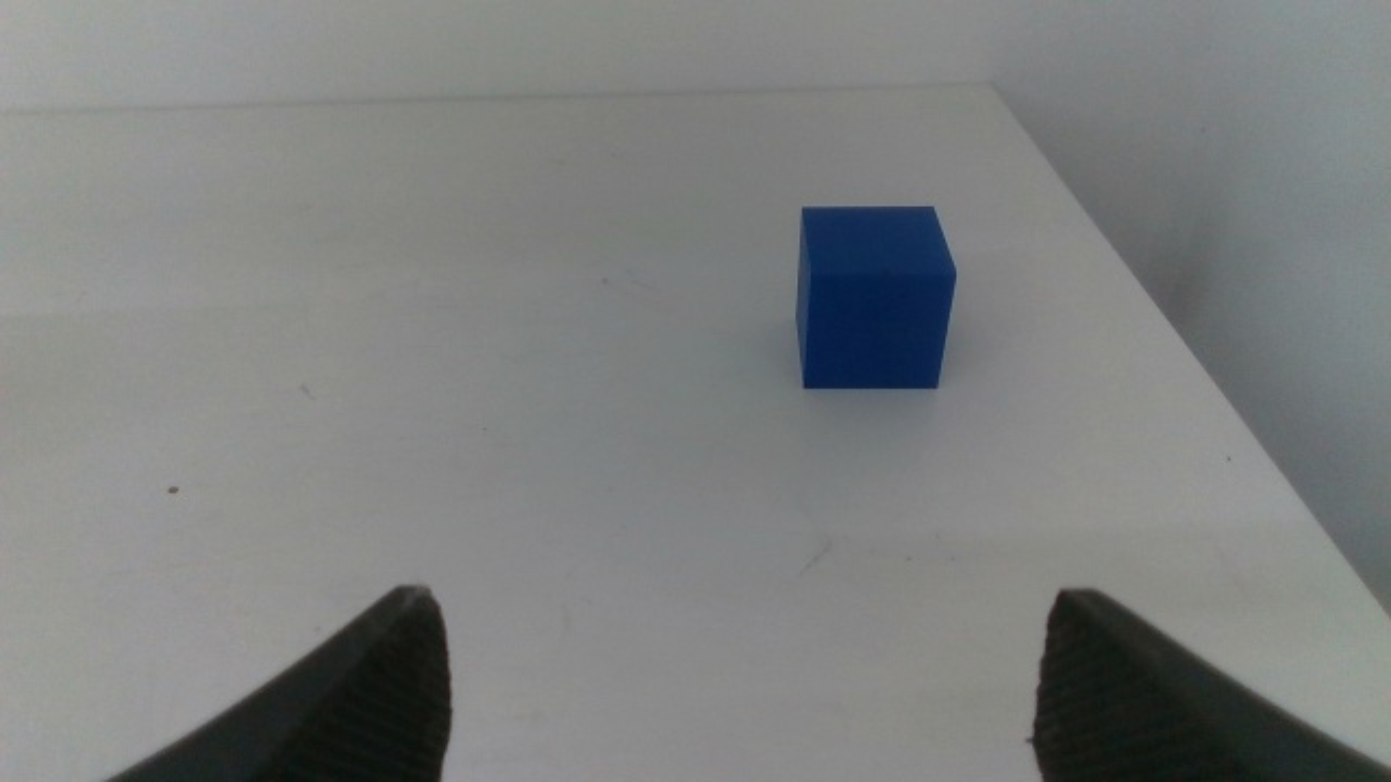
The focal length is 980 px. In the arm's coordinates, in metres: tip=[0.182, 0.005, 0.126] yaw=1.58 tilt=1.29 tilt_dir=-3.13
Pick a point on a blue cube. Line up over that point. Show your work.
Blue cube: at (874, 294)
Going straight down, the gripper lands: below the picture
Gap right in the picture ~ 0.056 m
Gap up in the picture ~ 0.221 m
Picture right, in the arm's axes = (cos(yaw), sin(yaw)) = (cos(1.58), sin(1.58)) = (-0.009, 1.000)
Picture up, in the arm's axes = (-sin(yaw), cos(yaw)) = (-1.000, -0.009)
Move = gap right * picture right + gap up * picture up = 0.056 * (-0.009, 1.000) + 0.221 * (-1.000, -0.009) = (-0.222, 0.054) m
Target = tip + move = (0.182, 0.005) + (-0.222, 0.054) = (-0.040, 0.059) m
Distance to move = sqrt((-0.222)**2 + 0.054**2) = 0.228 m
Lined up already (within 0.02 m)? 0.228 >= 0.02, so no
